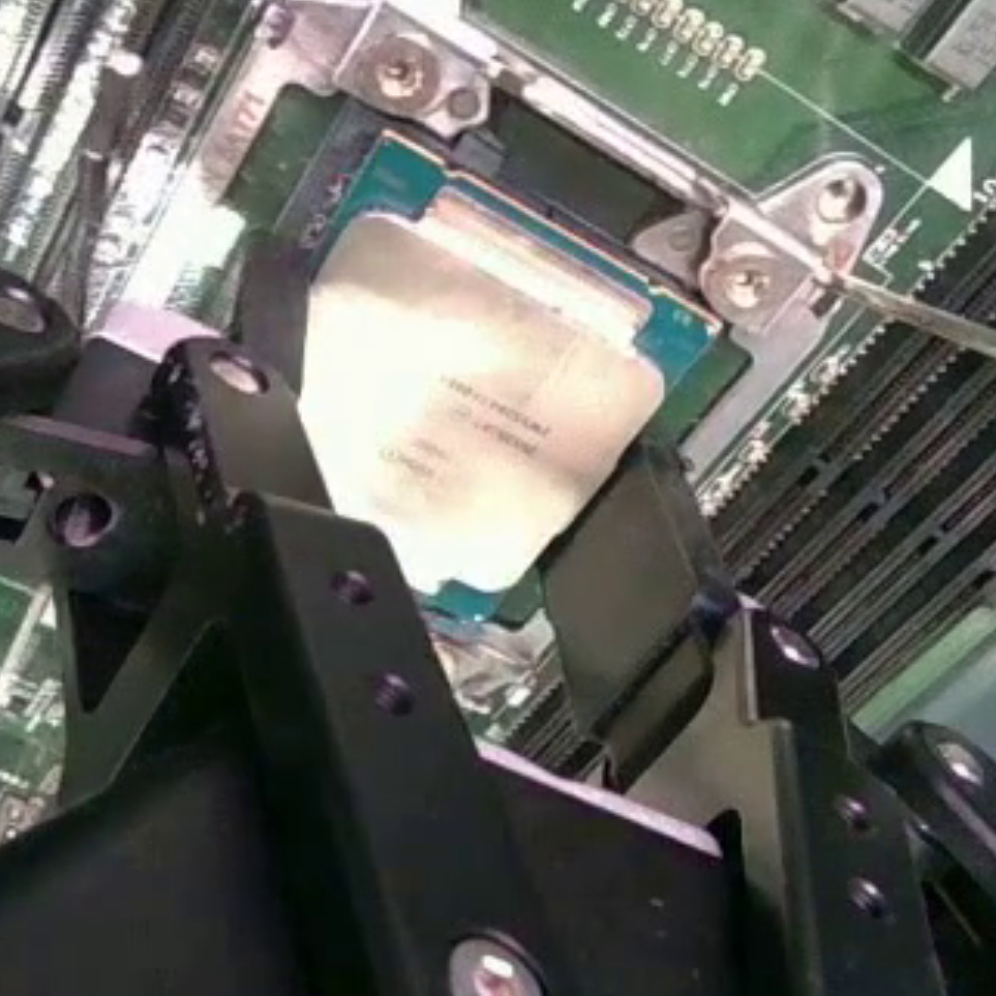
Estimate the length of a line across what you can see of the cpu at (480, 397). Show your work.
Physical span ≈ 4.3 cm
Endpoints: (312, 289), (607, 479)
Span in pixels = √((607 - 312)² + (479 - 289)²) = 351 px
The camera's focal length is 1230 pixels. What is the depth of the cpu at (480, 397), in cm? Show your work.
Distance = focal length × physical span / span in pixels = 1230 × 4.3 / 351 = 15.1 cm
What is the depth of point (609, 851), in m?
0.086
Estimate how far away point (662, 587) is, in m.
0.131
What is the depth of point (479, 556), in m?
0.157
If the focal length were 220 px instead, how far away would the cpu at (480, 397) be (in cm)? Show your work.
Distance = focal length × physical span / span in pixels = 220 × 4.3 / 351 = 2.7 cm
